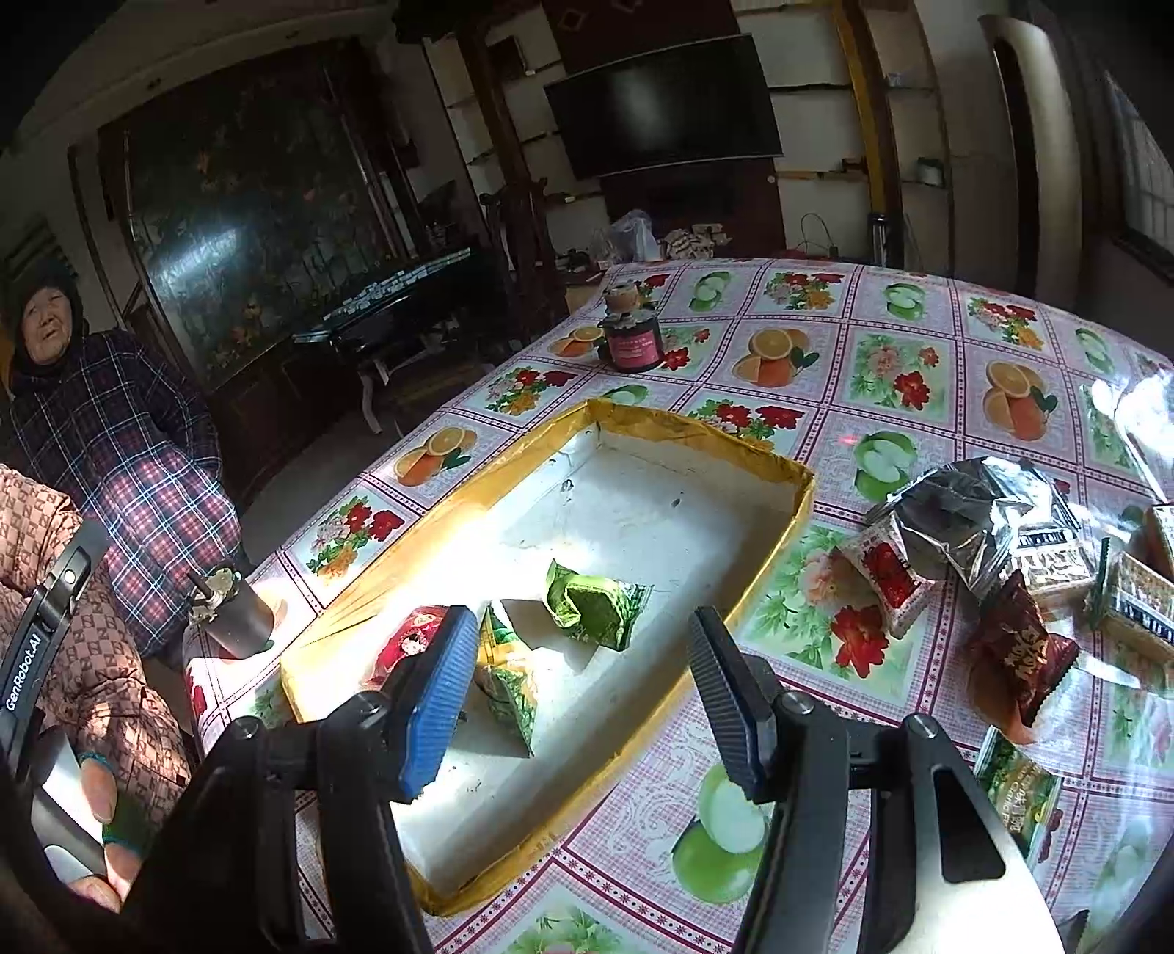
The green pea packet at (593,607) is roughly 2 in across.
